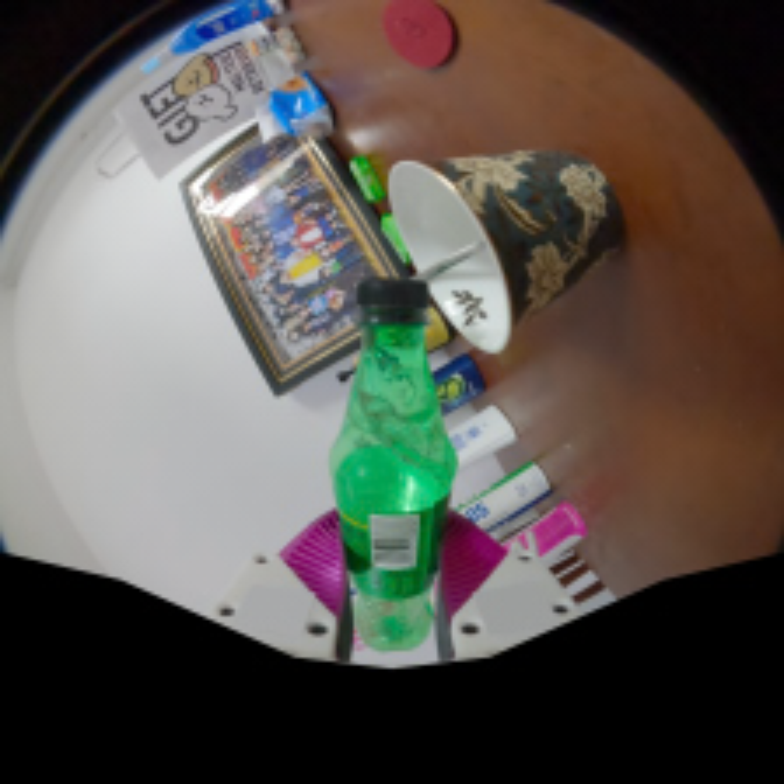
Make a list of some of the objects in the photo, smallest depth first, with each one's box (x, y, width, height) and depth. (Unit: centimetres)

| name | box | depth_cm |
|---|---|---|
| pink box | [504, 500, 84, 56] | 34.1 |
| dark blue can | [434, 354, 52, 59] | 48.7 |
| framed group photo | [182, 130, 224, 266] | 52.3 |

